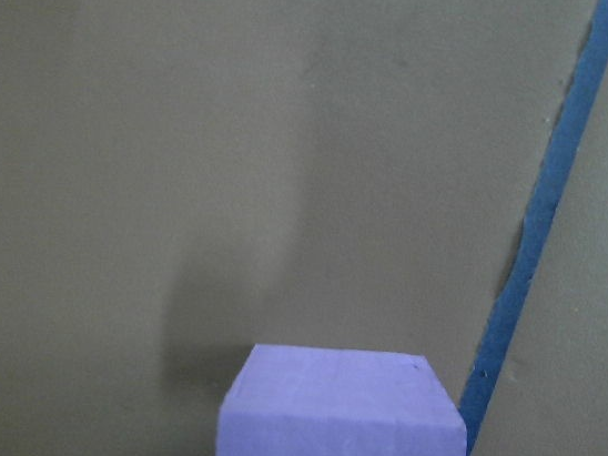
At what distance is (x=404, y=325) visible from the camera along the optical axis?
180 millimetres

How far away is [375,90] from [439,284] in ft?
0.235

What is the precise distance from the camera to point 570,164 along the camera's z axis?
176mm

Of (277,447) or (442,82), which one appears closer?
(277,447)

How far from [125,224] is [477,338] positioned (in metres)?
0.131

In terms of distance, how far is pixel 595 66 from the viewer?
174mm

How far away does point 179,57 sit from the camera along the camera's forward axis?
18.0cm

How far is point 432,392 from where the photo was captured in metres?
0.143

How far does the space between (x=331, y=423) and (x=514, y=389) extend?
92 millimetres

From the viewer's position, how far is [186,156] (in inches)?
7.13

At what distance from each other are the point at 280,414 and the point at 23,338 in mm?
114

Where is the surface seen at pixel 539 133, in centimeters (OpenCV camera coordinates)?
(8.2, -3.3, 17.6)

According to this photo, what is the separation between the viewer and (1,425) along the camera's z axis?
18.8cm

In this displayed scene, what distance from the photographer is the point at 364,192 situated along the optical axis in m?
0.179

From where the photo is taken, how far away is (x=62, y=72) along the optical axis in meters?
0.182

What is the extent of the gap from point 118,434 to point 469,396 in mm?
127

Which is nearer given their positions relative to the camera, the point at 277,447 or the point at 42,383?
the point at 277,447

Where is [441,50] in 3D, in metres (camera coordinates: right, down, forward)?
(0.047, -0.061, 0.176)

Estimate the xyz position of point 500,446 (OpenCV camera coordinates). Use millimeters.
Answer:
(71, 79, 181)

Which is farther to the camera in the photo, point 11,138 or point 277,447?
point 11,138

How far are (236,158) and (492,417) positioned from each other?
0.425 ft
